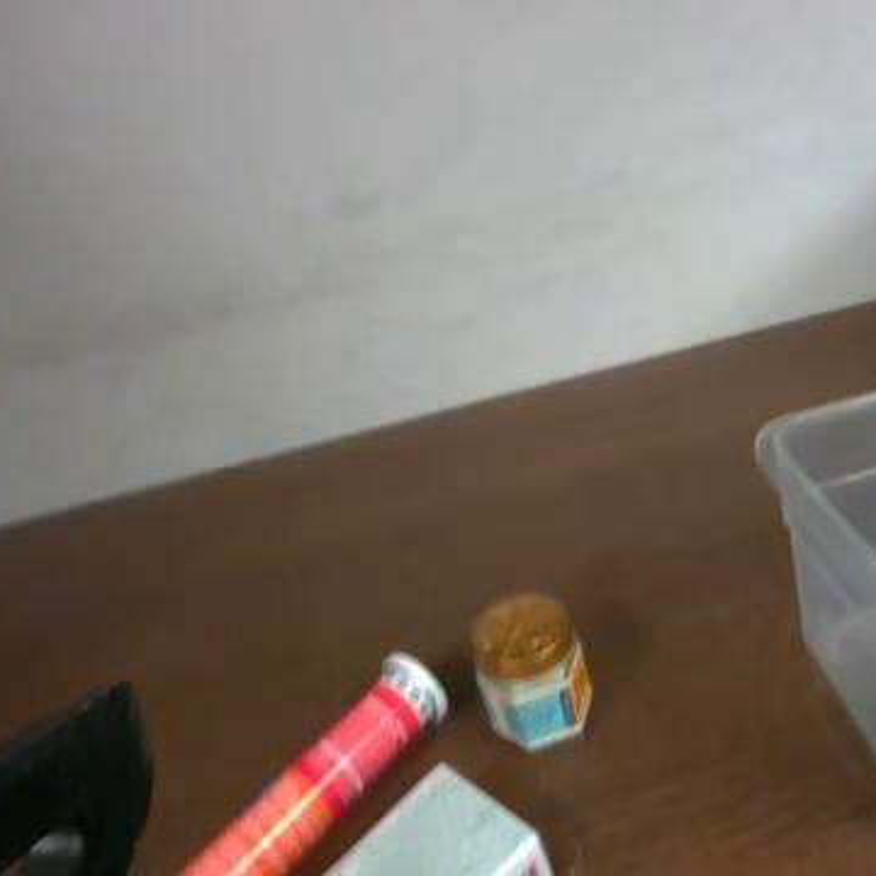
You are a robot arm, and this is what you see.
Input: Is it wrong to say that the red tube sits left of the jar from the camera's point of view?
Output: No.
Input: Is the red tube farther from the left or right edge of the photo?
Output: Right.
